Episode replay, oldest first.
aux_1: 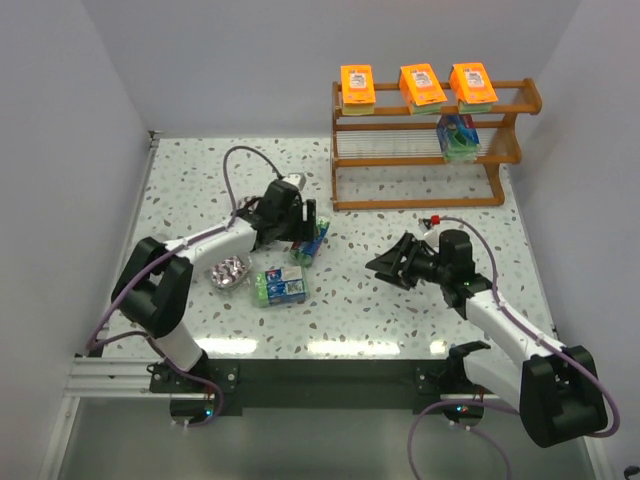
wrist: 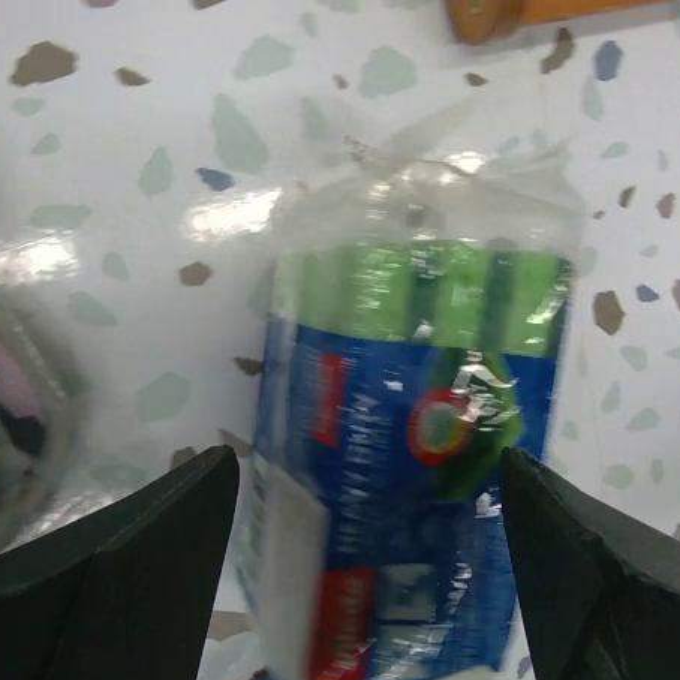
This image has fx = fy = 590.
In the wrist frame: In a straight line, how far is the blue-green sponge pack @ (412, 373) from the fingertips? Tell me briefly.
The gap is 2.7 cm.
